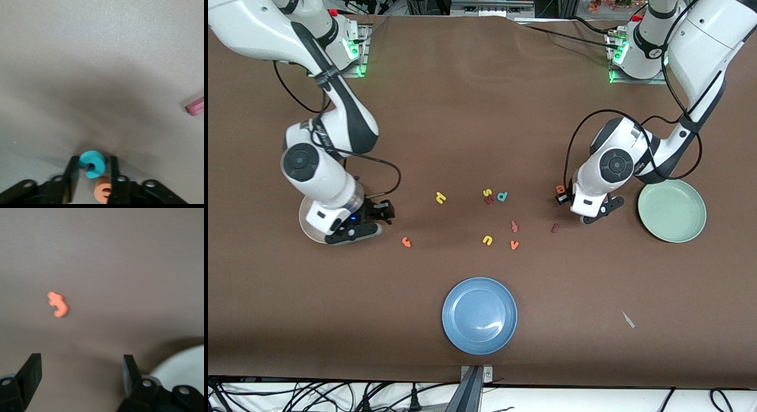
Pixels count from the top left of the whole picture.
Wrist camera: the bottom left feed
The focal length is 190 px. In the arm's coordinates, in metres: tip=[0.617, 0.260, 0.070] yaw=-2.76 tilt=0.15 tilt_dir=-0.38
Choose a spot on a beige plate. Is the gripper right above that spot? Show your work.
Beige plate: at (199, 367)
Going straight down, the gripper lands at: (93, 340)
Offset right in the image ≈ 0.124 m
Offset up in the image ≈ -0.029 m
Image right, in the arm's axes = (cos(yaw), sin(yaw)) = (cos(-2.76), sin(-2.76)) = (-0.928, -0.372)
Image up, in the arm's axes = (-sin(yaw), cos(yaw)) = (0.372, -0.928)
Move = offset right × image right + offset up × image up = 0.124 × (-0.928, -0.372) + (-0.029) × (0.372, -0.928) = (-0.126, -0.019) m
Goal = tip + move = (0.617, 0.260) + (-0.126, -0.019) = (0.491, 0.241) m
Length of the move = √((-0.126)² + (-0.019)²) = 0.127 m
Lined up (within 0.02 m)? 0.127 ≥ 0.02, so no
